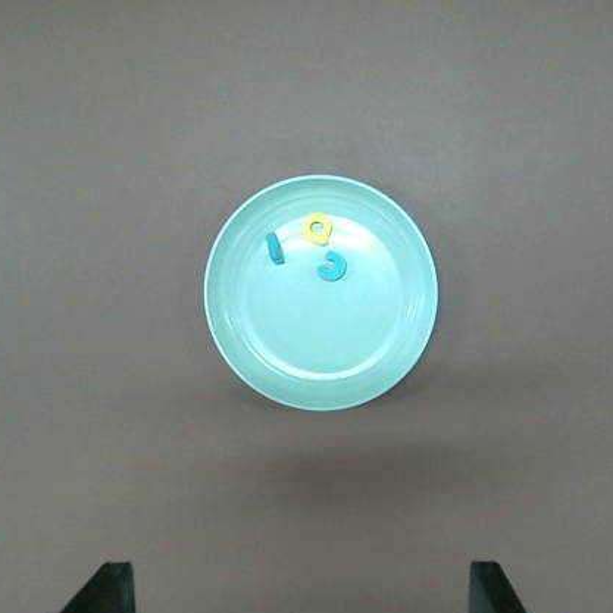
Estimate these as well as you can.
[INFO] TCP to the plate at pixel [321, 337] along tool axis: 34.7 centimetres
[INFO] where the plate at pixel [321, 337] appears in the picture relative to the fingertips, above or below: above
